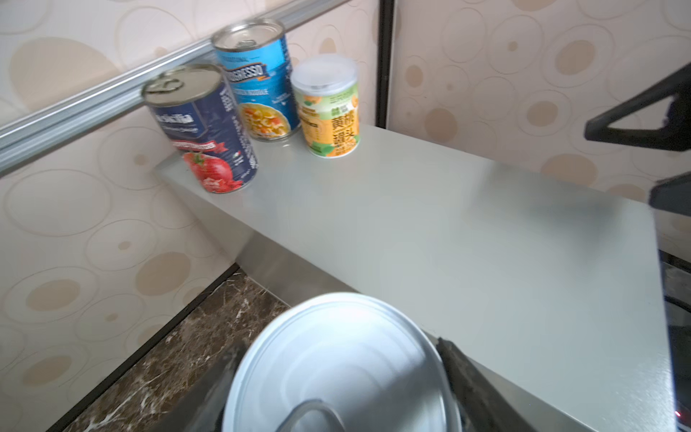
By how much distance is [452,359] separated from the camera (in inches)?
3.22

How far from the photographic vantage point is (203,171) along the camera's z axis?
26.4 cm

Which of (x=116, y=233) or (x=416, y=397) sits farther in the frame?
(x=116, y=233)

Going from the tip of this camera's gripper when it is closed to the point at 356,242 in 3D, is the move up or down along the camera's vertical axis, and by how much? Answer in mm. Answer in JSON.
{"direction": "up", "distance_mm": 27}

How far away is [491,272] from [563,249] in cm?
7.0

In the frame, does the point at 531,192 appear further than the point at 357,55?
No

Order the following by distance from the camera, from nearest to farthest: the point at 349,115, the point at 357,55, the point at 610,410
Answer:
the point at 610,410 → the point at 349,115 → the point at 357,55

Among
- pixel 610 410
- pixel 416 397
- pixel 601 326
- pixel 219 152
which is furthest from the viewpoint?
pixel 219 152

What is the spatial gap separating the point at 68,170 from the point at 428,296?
19.53 inches

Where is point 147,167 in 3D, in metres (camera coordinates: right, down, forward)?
(-0.334, -0.077, 0.413)

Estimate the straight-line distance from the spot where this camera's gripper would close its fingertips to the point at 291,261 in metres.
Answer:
0.176

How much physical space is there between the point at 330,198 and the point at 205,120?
0.139 metres

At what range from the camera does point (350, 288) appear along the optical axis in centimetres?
21.4

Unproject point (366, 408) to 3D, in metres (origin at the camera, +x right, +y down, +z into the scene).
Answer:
(0.008, 0.062, 0.083)

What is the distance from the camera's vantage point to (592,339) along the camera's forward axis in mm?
172

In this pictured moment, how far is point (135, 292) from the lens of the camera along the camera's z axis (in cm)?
49.8

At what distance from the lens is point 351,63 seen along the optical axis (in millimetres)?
265

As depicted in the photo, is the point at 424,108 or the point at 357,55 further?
the point at 424,108

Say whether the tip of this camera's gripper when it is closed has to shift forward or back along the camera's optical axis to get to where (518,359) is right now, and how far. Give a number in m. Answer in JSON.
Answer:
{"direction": "forward", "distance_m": 0.076}

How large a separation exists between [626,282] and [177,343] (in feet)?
2.357

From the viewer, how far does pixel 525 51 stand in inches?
20.23

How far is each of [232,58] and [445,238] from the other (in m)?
0.282

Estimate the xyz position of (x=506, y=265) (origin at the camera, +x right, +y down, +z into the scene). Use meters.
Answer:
(0.142, 0.040, 0.209)

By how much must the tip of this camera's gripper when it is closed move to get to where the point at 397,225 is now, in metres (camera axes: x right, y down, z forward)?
(0.056, -0.042, 0.149)

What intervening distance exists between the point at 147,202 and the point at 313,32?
1.536 ft

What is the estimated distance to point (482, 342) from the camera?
17.7cm

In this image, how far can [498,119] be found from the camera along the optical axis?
0.629 meters
